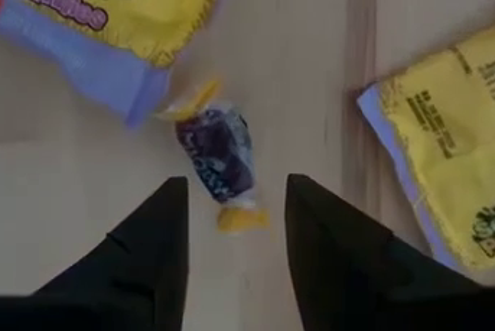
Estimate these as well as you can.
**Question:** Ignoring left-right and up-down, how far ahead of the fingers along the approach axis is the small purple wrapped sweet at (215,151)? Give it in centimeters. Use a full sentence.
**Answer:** The remaining forward travel before the fingers are even with the small purple wrapped sweet at (215,151) is 2.6cm.

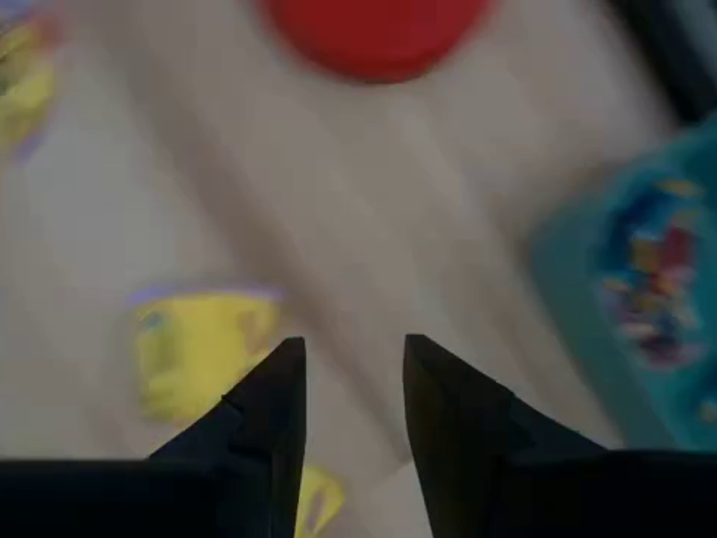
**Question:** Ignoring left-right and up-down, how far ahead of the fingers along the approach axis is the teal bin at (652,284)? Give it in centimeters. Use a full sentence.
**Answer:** The remaining forward travel before the fingers are even with the teal bin at (652,284) is 16.5cm.

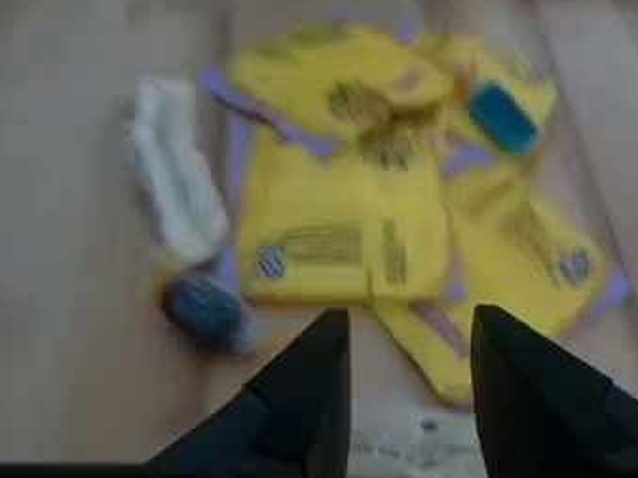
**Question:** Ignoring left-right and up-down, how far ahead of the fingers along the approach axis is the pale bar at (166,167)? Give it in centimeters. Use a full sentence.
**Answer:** The remaining forward travel before the fingers are even with the pale bar at (166,167) is 10.0cm.

